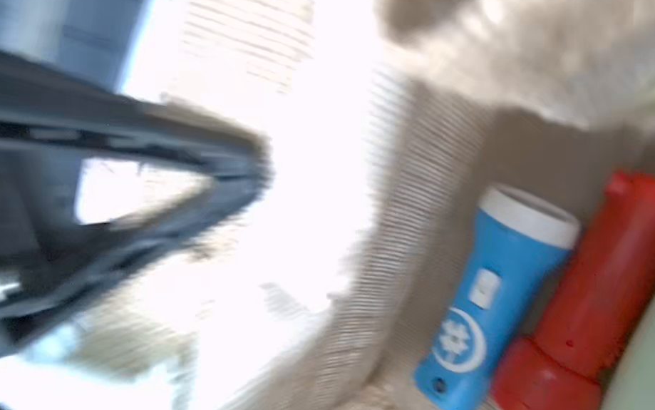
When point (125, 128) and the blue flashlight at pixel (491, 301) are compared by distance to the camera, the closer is point (125, 128).
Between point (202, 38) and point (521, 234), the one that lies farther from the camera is point (521, 234).
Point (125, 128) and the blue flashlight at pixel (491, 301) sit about 20.7 cm from each other.
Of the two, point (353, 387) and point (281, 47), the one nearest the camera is point (281, 47).
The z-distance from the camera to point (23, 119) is 10.0 cm.
